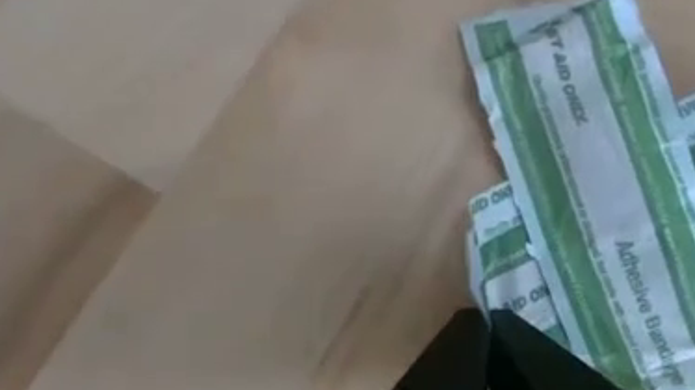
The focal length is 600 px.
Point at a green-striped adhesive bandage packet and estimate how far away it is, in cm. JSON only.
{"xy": [619, 212], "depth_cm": 11.8}
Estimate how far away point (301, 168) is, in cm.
11.1
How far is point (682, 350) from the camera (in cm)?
11.7
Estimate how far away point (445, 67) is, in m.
0.12
